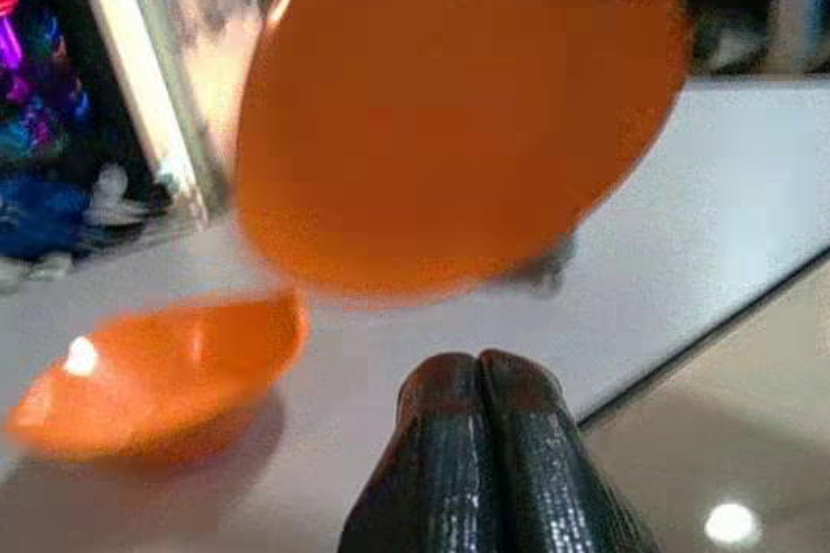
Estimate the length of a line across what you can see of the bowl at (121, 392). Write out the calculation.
Physical size ≈ 17.3 cm
Opposite edges: (11, 409), (288, 367)
Size in the image = √((288 - 11)² + (409 - 367)²) = 280 px
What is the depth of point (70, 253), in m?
0.920
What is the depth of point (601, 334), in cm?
44.8
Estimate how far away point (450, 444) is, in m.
0.068
